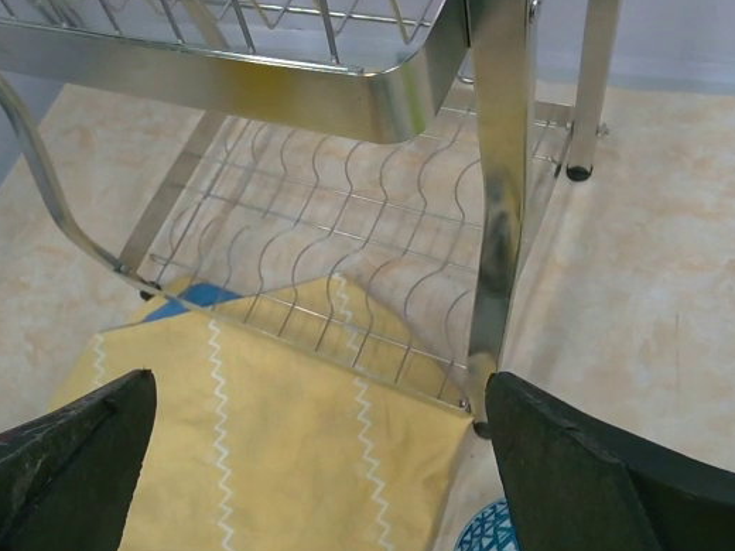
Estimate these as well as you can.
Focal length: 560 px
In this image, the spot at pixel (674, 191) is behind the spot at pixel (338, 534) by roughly 7.7 centimetres.
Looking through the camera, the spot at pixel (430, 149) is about 59.8 centimetres away.
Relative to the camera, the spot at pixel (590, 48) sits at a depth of 40.9 centimetres.
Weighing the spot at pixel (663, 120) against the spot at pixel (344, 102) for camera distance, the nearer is the spot at pixel (344, 102).
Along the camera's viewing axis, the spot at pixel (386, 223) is 56.9 centimetres out.
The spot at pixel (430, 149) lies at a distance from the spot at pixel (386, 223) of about 9.8 centimetres.
